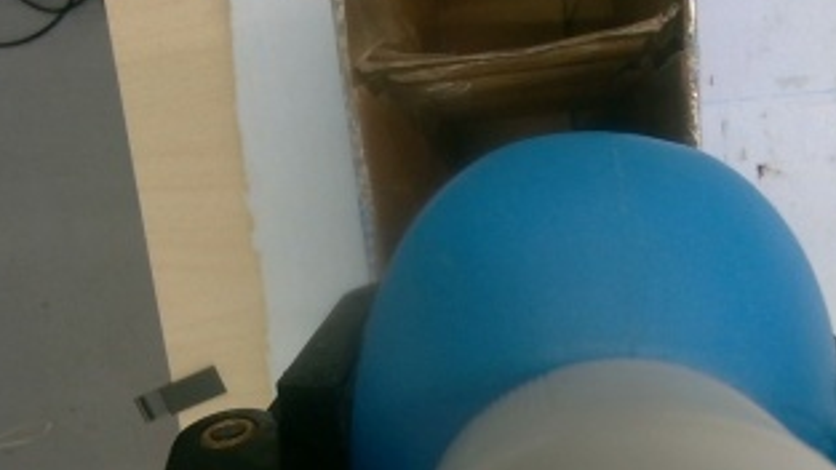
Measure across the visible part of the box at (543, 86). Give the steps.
Real size ≈ 10.3 cm
Edges: (350, 116), (693, 64)
Apparent size = √((693 - 350)² + (116 - 64)²) = 347 px
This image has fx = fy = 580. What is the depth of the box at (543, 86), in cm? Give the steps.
Distance = focal length × real size / apparent size = 580 × 10.3 / 347 = 17.2 cm
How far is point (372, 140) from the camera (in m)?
0.188
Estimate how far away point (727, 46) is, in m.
0.322
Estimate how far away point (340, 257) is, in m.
0.360
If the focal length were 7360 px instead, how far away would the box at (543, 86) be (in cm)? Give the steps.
Distance = focal length × real size / apparent size = 7360 × 10.3 / 347 = 218.5 cm
